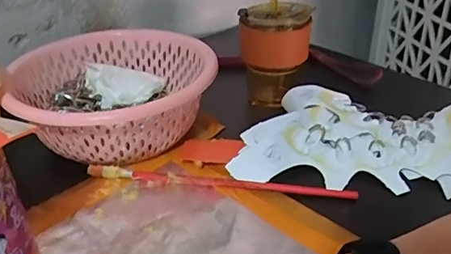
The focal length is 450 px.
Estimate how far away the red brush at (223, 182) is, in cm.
43.9
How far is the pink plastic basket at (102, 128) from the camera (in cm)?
51.9
